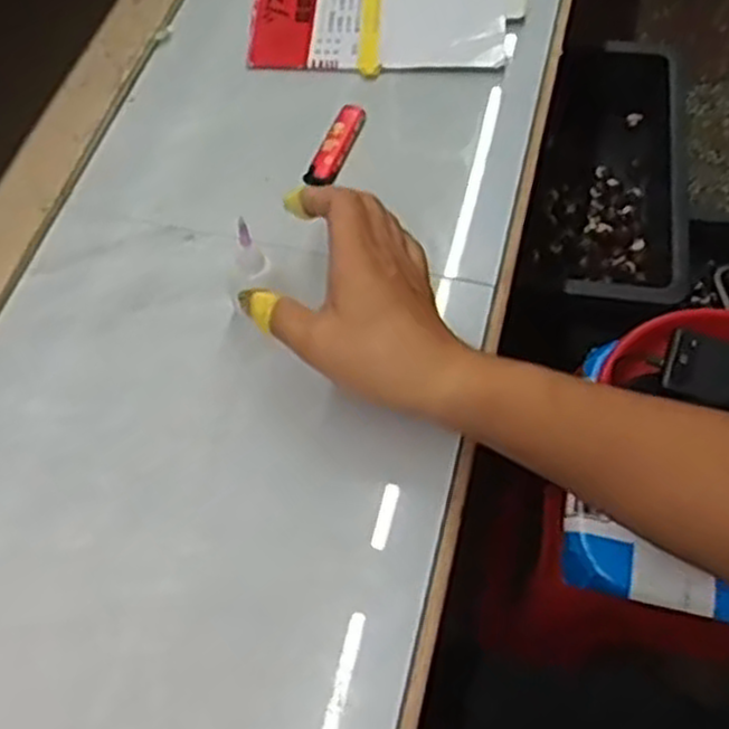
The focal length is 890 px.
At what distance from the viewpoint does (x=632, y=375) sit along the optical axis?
84.2cm

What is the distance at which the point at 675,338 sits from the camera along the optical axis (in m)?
0.837

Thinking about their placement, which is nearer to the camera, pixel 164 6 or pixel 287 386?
pixel 287 386

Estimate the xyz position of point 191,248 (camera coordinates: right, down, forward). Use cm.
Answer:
(-11.8, -7.9, 60.7)

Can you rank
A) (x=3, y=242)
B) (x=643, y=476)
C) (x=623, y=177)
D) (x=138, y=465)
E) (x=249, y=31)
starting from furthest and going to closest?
(x=623, y=177) → (x=249, y=31) → (x=3, y=242) → (x=138, y=465) → (x=643, y=476)

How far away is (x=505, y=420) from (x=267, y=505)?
14.6 cm

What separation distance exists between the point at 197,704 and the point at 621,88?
3.146 ft

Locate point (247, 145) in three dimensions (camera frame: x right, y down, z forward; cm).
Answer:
(-8.6, -16.2, 65.2)

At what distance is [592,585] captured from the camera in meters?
0.784

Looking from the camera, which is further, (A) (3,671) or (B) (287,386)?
(B) (287,386)

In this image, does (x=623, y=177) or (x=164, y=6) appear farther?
(x=623, y=177)

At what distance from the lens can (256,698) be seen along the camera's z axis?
46.6 centimetres

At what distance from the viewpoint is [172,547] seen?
50.7 cm

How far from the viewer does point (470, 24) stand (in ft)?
2.333

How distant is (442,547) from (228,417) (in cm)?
14.8

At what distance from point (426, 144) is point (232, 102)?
15.7 centimetres

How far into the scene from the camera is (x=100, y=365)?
562mm

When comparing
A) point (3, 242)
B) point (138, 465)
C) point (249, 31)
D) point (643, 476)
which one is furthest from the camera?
point (249, 31)

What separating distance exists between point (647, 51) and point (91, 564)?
0.929 meters

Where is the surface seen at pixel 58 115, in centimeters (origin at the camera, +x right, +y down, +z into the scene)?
(-22.5, -18.3, 65.4)

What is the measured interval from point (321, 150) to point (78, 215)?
176 millimetres

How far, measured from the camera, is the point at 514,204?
61.0 cm

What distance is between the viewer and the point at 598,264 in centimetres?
105.0
